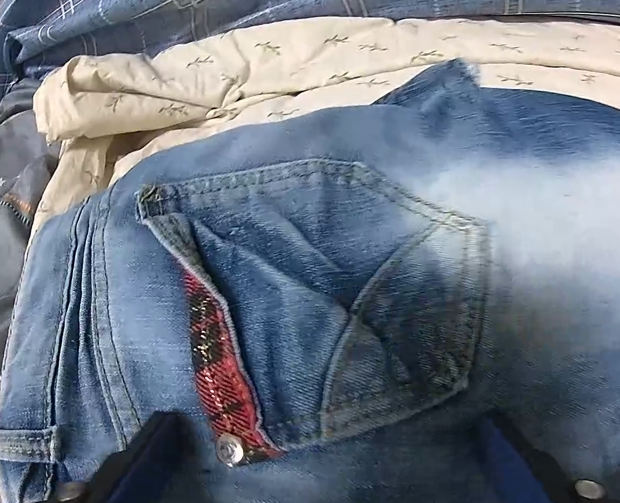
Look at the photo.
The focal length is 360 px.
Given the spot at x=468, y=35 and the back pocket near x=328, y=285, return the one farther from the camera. The spot at x=468, y=35.
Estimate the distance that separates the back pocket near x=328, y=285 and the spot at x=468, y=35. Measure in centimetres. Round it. 30 centimetres.
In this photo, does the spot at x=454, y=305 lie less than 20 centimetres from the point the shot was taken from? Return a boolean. True
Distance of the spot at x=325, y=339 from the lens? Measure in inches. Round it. 4 inches.
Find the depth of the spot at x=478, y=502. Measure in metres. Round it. 0.07 metres.
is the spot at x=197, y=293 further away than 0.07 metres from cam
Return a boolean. True
